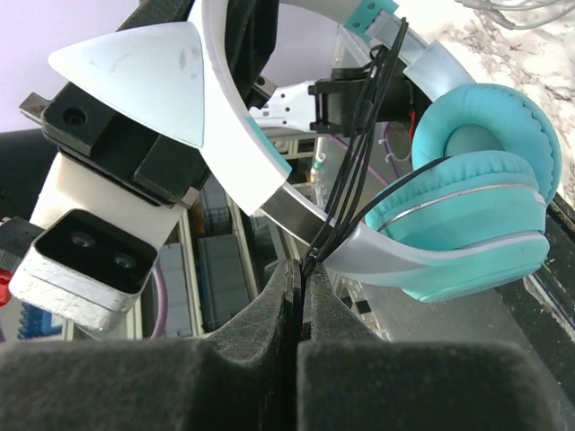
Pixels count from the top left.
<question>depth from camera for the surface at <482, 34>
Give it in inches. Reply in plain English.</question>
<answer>Seen from the camera, the surface at <482, 34> lies at a depth of 15.8 in.</answer>
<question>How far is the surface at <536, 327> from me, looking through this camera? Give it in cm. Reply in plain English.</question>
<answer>Relative to the camera, the surface at <536, 327> sits at a depth of 38.8 cm.</answer>
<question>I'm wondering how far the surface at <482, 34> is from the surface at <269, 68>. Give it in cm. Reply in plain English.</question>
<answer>Between the surface at <269, 68> and the surface at <482, 34>, the distance is 47.0 cm.</answer>
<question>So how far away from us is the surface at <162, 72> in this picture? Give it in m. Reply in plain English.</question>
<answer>The z-distance from the camera to the surface at <162, 72> is 0.130 m.</answer>
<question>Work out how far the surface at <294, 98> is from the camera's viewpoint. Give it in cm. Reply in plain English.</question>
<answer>The estimated depth of the surface at <294, 98> from the camera is 50.3 cm.</answer>
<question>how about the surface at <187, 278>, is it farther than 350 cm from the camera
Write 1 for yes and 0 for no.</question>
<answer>0</answer>
